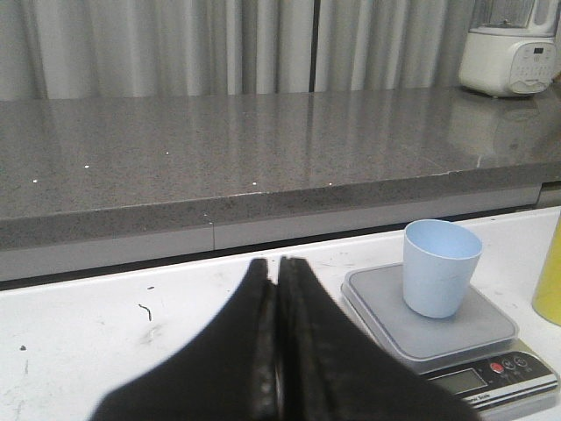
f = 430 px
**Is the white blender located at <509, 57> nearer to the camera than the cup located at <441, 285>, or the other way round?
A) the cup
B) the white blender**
A

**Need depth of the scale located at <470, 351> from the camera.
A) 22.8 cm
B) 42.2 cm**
B

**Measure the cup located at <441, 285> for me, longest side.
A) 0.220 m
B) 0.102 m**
B

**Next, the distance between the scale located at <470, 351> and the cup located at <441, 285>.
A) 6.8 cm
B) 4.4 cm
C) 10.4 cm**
A

